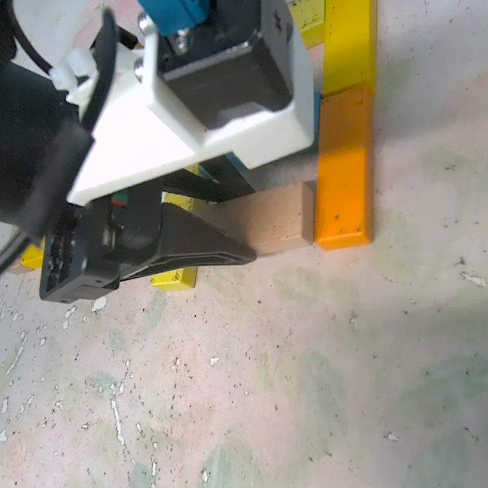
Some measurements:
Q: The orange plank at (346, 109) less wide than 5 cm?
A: Yes
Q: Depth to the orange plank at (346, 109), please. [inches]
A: 9.4 in
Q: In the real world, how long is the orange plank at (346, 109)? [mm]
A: 90 mm
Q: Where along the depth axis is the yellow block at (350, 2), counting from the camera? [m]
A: 0.258 m
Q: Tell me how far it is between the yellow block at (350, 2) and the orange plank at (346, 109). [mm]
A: 73 mm
